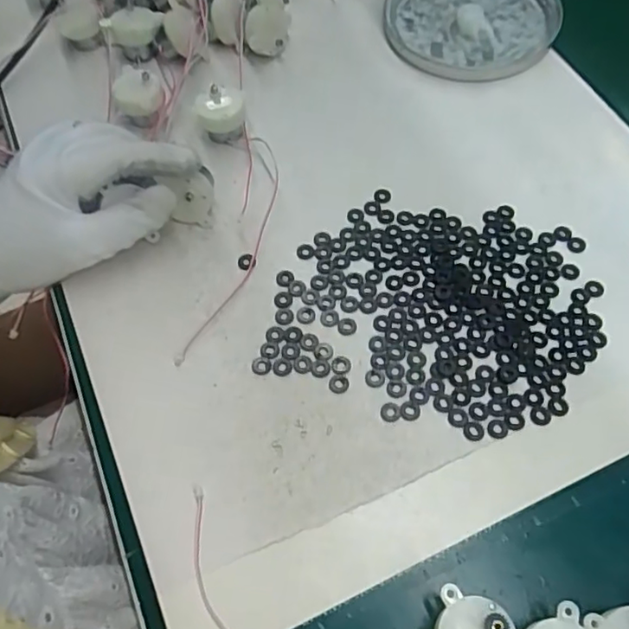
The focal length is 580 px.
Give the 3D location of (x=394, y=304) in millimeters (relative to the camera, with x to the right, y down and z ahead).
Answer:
(46, -5, 335)

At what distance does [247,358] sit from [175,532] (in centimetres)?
9.7

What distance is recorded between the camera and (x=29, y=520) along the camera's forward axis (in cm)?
29.5

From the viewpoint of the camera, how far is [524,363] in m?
0.312

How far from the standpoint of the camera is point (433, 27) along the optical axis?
45.4 cm

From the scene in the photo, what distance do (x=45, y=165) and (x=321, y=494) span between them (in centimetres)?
22.9

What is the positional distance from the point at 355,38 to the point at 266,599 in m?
0.396

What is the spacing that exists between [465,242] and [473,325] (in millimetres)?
58

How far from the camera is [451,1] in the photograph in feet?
1.523

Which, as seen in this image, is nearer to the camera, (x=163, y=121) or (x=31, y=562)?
(x=31, y=562)

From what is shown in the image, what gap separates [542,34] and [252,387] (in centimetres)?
34.5

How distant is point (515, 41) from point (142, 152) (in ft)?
0.959

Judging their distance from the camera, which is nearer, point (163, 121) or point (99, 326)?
point (99, 326)

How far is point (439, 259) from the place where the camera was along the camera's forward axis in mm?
347

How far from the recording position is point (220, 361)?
0.320 metres

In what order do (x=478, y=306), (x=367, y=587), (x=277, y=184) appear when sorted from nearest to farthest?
1. (x=367, y=587)
2. (x=478, y=306)
3. (x=277, y=184)

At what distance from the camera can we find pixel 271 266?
1.146 feet

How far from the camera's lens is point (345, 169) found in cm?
39.0

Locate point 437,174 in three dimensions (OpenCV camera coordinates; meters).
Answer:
(0.079, -0.089, 0.374)

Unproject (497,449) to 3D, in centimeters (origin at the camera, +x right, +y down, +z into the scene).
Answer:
(9.4, 6.9, 29.0)

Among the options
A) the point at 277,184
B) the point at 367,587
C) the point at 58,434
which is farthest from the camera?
the point at 58,434

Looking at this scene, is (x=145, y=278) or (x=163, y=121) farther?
(x=163, y=121)

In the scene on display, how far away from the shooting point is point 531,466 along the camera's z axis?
0.283 metres
